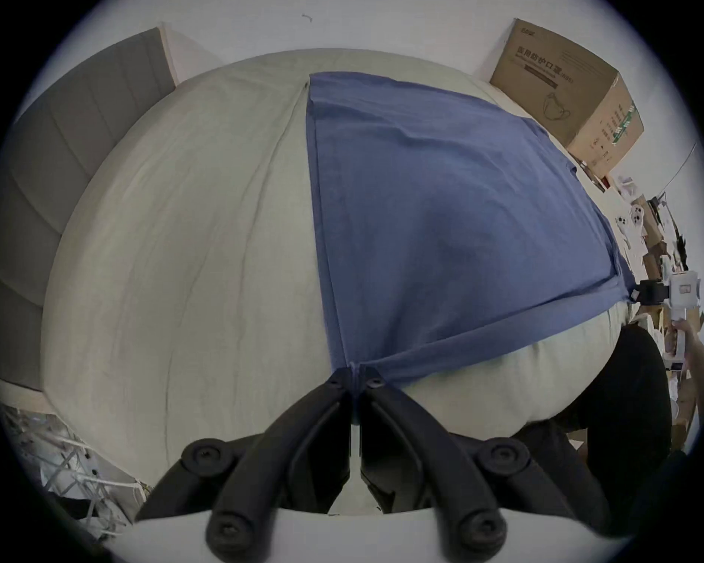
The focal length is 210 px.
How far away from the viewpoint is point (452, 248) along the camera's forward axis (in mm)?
152

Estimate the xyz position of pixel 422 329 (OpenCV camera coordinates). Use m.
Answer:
(0.045, 0.031, 0.129)

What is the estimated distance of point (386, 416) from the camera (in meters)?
0.066

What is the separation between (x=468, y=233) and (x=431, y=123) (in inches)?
7.14

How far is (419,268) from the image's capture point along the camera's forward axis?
5.69 inches

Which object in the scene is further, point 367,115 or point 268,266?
point 367,115

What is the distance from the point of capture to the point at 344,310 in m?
0.129

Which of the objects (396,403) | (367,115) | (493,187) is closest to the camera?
(396,403)

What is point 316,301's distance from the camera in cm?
12.7

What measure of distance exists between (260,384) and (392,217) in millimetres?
147

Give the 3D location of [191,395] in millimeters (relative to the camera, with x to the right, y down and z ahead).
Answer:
(-103, 72, 96)

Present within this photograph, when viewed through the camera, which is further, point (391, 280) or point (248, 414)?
point (391, 280)

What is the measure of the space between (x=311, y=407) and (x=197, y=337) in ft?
0.307

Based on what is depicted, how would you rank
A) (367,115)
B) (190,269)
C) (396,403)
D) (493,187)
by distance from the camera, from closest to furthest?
1. (396,403)
2. (190,269)
3. (493,187)
4. (367,115)

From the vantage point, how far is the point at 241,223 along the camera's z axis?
0.142 m

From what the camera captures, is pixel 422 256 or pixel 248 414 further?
pixel 422 256

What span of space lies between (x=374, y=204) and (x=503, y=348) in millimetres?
150

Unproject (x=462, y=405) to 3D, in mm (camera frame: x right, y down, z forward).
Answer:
(76, 86, 117)

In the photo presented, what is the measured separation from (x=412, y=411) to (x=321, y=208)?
143 millimetres

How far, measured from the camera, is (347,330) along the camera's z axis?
12.5 cm

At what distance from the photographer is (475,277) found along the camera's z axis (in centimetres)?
14.4

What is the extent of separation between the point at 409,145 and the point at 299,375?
0.234 m

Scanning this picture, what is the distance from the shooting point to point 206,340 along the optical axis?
0.110 m
